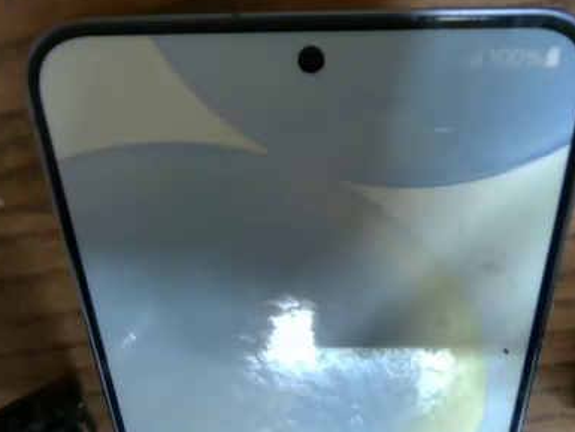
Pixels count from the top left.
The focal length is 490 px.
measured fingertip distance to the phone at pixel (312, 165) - 5.0 cm
